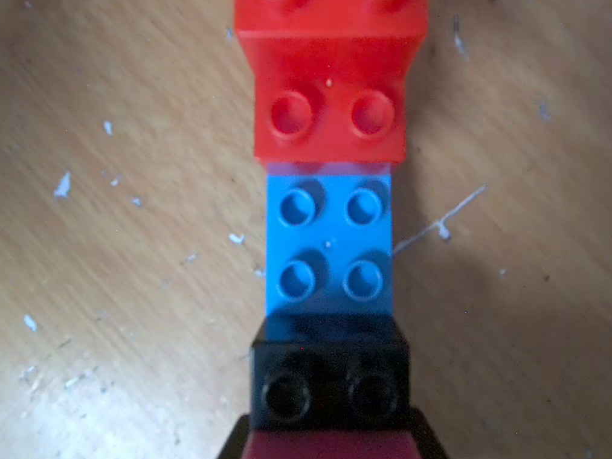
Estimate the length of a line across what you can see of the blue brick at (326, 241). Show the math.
Actual size ≈ 3.0 cm
Edges: (266, 242), (391, 241)
Apparent size = sqrt((391 - 266)^2 + (242 - 241)^2) = 125 px
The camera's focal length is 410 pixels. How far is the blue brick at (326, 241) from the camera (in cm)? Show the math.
Distance = focal length * actual size / apparent size = 410 * 3.0 / 125 = 9.8 cm
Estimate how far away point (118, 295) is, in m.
0.120
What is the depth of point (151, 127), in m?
0.124
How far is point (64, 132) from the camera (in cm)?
12.4
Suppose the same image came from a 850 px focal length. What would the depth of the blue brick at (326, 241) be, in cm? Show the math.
Distance = focal length * actual size / apparent size = 850 * 3.0 / 125 = 20.4 cm
